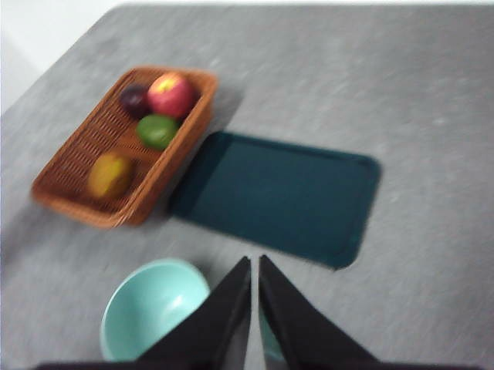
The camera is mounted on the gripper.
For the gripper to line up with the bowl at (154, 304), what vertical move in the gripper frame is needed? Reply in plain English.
The bowl at (154, 304) is 8.2 inches down.
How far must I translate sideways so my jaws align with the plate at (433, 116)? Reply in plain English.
9.7 inches to the right, approximately.
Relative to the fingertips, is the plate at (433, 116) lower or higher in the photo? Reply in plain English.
The plate at (433, 116) is higher in the photo.
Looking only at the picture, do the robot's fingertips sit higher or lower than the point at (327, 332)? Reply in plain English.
The robot's fingertips are higher in the picture.
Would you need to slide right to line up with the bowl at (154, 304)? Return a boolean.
False
